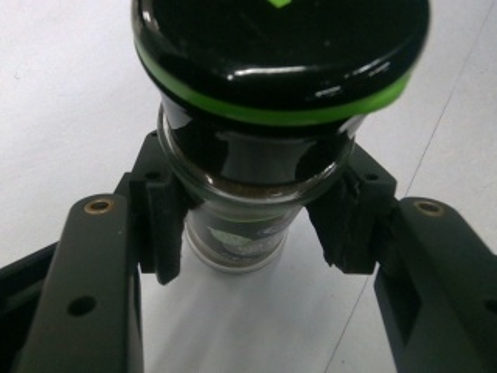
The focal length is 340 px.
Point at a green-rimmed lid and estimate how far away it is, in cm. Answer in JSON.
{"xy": [275, 62], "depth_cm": 3.7}
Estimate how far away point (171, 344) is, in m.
0.12
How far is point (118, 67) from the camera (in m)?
0.18
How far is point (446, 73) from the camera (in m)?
0.18
